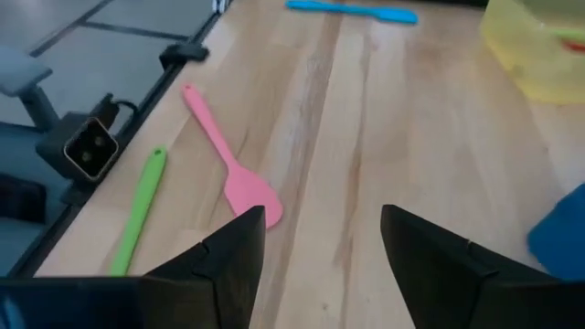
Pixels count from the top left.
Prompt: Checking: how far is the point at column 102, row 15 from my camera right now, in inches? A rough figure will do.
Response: About 80 inches.

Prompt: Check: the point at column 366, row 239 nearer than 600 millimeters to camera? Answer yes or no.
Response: Yes.

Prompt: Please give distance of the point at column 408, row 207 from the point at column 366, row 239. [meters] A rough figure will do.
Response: About 0.05 meters.

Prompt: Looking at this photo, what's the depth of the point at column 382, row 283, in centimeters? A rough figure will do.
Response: About 22 centimeters.

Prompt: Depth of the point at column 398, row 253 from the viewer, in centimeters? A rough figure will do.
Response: About 9 centimeters.

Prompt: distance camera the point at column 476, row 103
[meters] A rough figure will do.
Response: About 0.34 meters.

